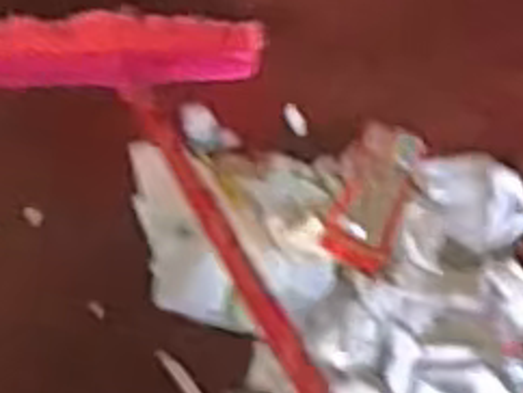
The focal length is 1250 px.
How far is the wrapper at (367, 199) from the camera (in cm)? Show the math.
Opposite edges: (392, 127), (353, 270)
Physical span ≈ 16.3 cm
Span in pixels = √((392 − 353)² + (270 − 127)²) = 148 px
Distance = focal length × physical span ÷ span in pixels = 1250 × 16.3 ÷ 148 = 137.7 cm
